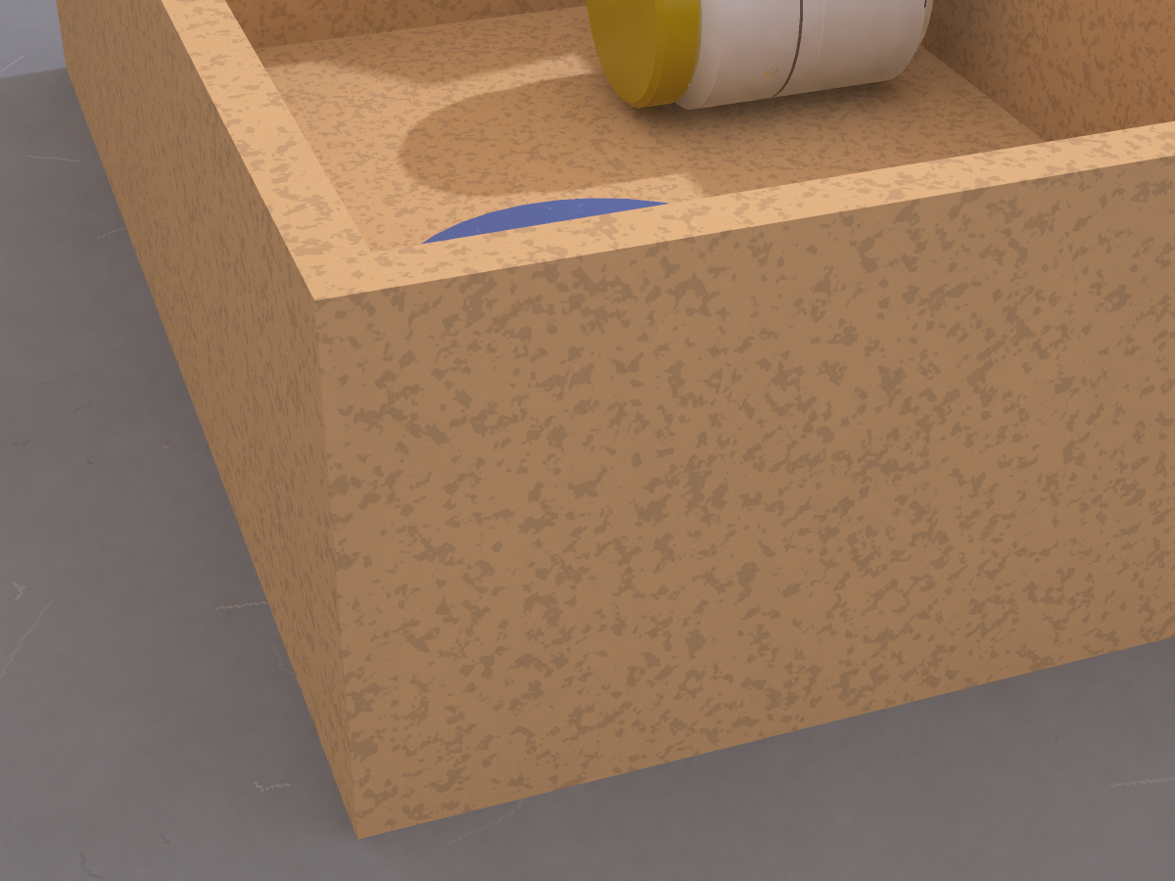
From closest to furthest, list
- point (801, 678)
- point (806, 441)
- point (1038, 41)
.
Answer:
point (806, 441) < point (801, 678) < point (1038, 41)

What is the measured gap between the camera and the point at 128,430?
517 mm

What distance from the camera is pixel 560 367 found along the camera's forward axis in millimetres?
354

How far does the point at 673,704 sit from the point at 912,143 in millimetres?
301

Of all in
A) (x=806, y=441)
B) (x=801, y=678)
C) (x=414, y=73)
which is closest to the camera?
(x=806, y=441)

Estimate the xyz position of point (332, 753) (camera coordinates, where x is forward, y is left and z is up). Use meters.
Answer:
(0.406, 0.051, -0.062)

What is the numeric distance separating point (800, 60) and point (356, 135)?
14.4cm

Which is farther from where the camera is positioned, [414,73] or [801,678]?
[414,73]

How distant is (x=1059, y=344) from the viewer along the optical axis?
0.39 meters

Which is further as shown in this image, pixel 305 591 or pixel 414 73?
pixel 414 73

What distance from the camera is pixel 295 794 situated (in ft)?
1.33

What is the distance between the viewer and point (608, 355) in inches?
14.01

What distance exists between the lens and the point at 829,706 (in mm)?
422

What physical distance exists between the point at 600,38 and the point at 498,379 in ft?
1.15

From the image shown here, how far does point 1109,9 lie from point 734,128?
4.89 inches

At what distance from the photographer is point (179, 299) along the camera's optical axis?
512mm

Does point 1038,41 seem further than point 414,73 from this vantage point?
No

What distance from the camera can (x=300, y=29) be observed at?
0.72m

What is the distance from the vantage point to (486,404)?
1.156 feet

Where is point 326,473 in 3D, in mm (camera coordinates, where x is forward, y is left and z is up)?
(350, 45, -6)

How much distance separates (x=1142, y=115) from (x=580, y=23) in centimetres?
22.2

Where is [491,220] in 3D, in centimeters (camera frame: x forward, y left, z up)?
(49.5, 2.3, 5.3)

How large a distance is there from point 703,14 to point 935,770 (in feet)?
0.97
